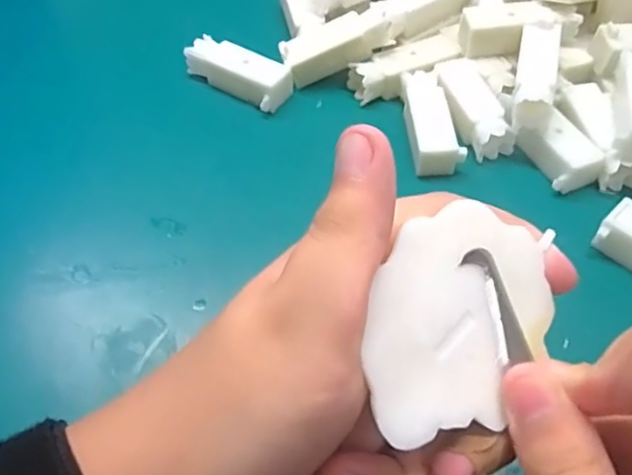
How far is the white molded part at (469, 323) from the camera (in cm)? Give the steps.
Endpoints: (460, 199), (460, 428)
True span ≈ 6.0 cm
Apparent span = 428 - 199 = 229 px
Focal length ≈ 620 px
Depth = focal length × true span / apparent span = 620 × 6.0 / 229 = 16.2 cm
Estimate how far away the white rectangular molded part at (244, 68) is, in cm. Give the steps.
Endpoints: (187, 46), (289, 97)
True span ≈ 6.5 cm
Apparent span = √((289 - 187)² + (97 - 46)²) = 114 px
Depth = focal length × true span / apparent span = 620 × 6.5 / 114 = 35.4 cm
